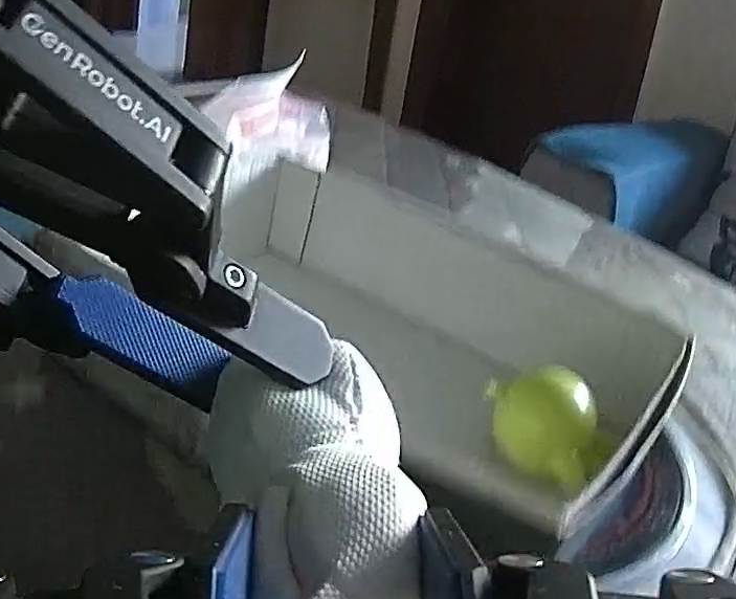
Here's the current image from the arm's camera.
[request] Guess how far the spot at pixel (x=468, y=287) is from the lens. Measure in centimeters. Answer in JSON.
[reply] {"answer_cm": 44.2}
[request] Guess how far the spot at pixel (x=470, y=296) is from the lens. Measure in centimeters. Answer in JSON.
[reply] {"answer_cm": 44.2}
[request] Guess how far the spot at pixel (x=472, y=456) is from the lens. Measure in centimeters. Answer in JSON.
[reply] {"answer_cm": 36.3}
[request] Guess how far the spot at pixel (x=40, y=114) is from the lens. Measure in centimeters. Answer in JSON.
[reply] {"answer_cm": 12.3}
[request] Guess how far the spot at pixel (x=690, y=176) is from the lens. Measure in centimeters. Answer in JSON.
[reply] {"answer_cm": 154.6}
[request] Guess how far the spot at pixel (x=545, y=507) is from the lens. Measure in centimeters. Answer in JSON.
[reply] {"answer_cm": 23.9}
